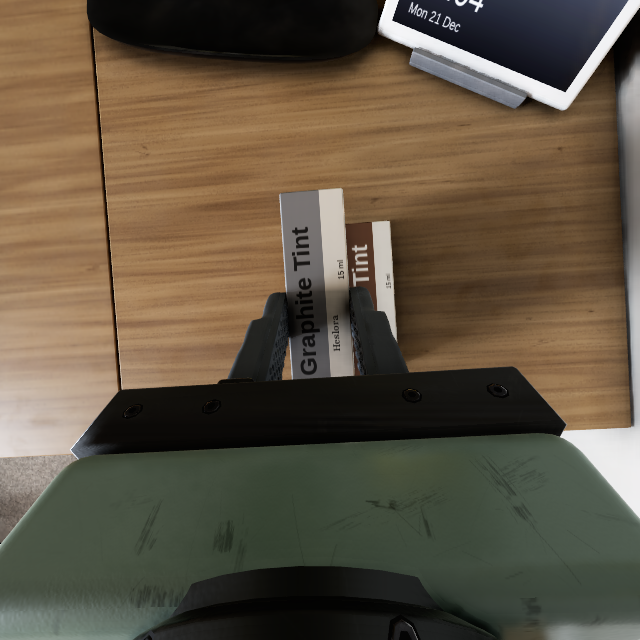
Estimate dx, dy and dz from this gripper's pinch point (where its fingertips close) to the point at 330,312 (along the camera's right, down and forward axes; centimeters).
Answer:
(0.6, 0.5, -1.1)

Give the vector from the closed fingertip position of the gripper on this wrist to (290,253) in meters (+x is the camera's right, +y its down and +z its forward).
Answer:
(-0.016, -0.027, -0.010)

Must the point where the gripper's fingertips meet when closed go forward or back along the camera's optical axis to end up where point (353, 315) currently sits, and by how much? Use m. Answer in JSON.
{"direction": "back", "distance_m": 0.028}

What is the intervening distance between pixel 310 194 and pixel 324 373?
0.097 m

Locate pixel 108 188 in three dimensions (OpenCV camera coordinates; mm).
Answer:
(-193, -120, 257)

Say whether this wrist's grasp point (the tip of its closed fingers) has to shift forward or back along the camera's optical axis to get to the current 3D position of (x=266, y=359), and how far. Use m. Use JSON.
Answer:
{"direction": "back", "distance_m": 0.056}

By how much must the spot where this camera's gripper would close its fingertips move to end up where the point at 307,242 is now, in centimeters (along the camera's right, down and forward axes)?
(-0.6, -3.3, -1.1)

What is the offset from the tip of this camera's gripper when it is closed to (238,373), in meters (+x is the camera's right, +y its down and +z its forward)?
(-0.029, 0.028, -0.062)

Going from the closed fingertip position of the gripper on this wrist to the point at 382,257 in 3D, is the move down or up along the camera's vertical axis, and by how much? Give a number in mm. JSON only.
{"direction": "up", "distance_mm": 37}

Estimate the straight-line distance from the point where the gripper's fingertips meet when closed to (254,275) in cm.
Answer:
11.2

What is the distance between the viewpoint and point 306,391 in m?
0.074

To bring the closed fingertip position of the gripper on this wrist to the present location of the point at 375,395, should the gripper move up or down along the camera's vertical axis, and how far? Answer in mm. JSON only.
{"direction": "down", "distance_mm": 28}

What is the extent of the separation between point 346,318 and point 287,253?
4.8 centimetres

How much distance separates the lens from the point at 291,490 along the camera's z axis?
5.2 centimetres

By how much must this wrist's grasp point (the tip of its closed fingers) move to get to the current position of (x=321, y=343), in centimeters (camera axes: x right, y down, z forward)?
(0.1, 2.2, -1.0)

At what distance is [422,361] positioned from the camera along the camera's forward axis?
0.249m

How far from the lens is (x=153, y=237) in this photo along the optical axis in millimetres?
257

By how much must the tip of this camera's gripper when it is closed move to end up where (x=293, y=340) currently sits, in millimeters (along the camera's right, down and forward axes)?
(-14, 20, -9)

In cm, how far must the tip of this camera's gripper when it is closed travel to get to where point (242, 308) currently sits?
11.5

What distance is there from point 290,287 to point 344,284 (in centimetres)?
2.9
